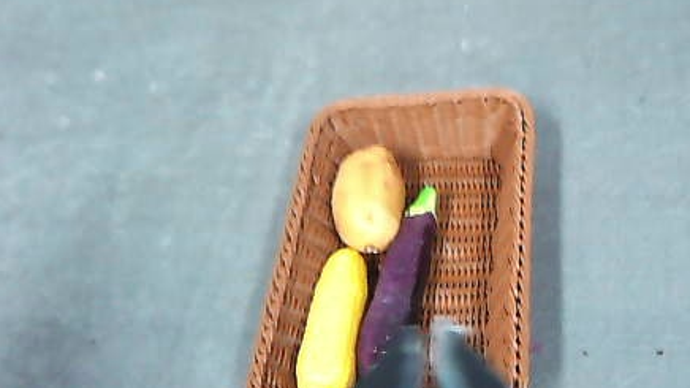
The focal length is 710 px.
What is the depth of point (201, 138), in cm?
71.5
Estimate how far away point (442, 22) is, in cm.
74.8
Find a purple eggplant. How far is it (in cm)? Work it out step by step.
Position in the image: (398, 295)
Edge pixels: (379, 275), (422, 289)
Span in pixels = sqrt((422 - 379)**2 + (289 - 275)**2) = 45 px
Real span ~ 3.5 cm
Depth = focal length * real span / span in pixels = 710 * 3.5 / 45 = 55.2 cm
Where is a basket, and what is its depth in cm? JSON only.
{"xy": [464, 143], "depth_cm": 62.1}
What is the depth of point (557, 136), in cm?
63.9
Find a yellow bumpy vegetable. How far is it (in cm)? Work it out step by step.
Position in the image: (326, 366)
Edge pixels: (308, 324), (357, 331)
Span in pixels = sqrt((357 - 308)**2 + (331 - 324)**2) = 49 px
Real span ~ 3.5 cm
Depth = focal length * real span / span in pixels = 710 * 3.5 / 49 = 50.7 cm
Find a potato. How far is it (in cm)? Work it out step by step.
Position in the image: (369, 192)
Edge pixels: (367, 148), (367, 252)
Span in pixels = 252 - 148 = 104 px
Real span ~ 8.6 cm
Depth = focal length * real span / span in pixels = 710 * 8.6 / 104 = 58.7 cm
